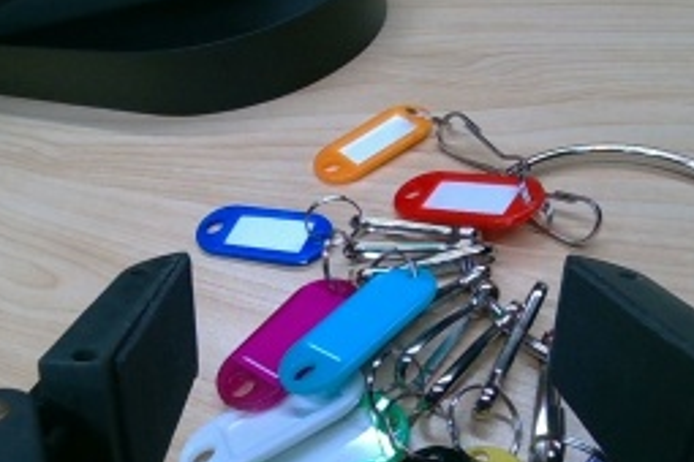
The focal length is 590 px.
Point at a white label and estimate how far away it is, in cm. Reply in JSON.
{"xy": [395, 126], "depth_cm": 21.5}
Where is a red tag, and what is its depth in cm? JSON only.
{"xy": [493, 202], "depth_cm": 17.0}
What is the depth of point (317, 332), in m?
0.149
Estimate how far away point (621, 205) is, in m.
0.174
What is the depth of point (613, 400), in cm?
8.3
